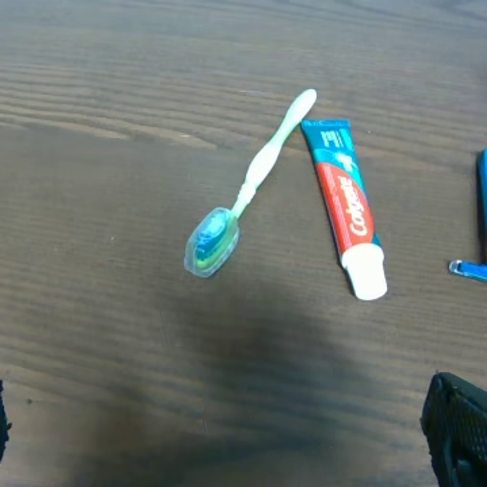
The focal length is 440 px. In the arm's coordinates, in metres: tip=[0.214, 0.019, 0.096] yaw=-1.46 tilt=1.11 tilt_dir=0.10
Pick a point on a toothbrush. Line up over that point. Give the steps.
Toothbrush: at (213, 241)
Spot straight below the gripper: (192, 484)
Offset right in the picture ≈ 0.007 m
Offset up in the picture ≈ 0.113 m
Picture right, in the arm's axes = (cos(yaw), sin(yaw)) = (cos(-1.46), sin(-1.46)) = (0.111, -0.994)
Picture up, in the arm's axes = (-sin(yaw), cos(yaw)) = (0.994, 0.111)
Move = offset right × picture right + offset up × picture up = 0.007 × (0.111, -0.994) + 0.113 × (0.994, 0.111) = (0.113, 0.006) m
New position = tip + move = (0.214, 0.019) + (0.113, 0.006) = (0.327, 0.025) m
Distance to move = √(0.113² + 0.006²) = 0.113 m
Lined up to begin with (within 0.02 m)? 0.113 ≥ 0.02, so no
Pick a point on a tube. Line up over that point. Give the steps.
Tube: at (328, 137)
Spot straight below the gripper: (192, 484)
Offset right in the picture ≈ 0.084 m
Offset up in the picture ≈ 0.205 m
Picture right, in the arm's axes = (cos(yaw), sin(yaw)) = (cos(-1.46), sin(-1.46)) = (0.111, -0.994)
Picture up, in the arm's axes = (-sin(yaw), cos(yaw)) = (0.994, 0.111)
Move = offset right × picture right + offset up × picture up = 0.084 × (0.111, -0.994) + 0.205 × (0.994, 0.111) = (0.213, -0.061) m
New position = tip + move = (0.214, 0.019) + (0.213, -0.061) = (0.427, -0.042) m
Distance to move = √(0.213² + (-0.061)²) = 0.222 m
Lined up to begin with (within 0.02 m)? 0.222 ≥ 0.02, so no
